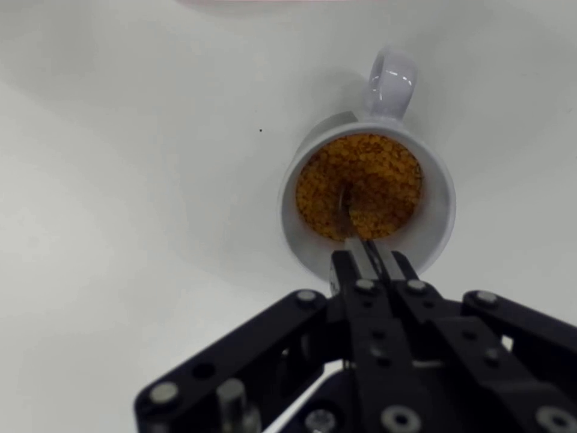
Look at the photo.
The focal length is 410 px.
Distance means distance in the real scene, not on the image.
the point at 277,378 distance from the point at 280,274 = 23 centimeters
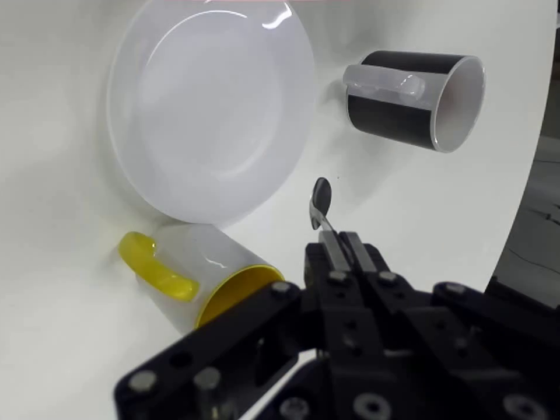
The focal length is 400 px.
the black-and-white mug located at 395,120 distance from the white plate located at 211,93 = 18 centimeters
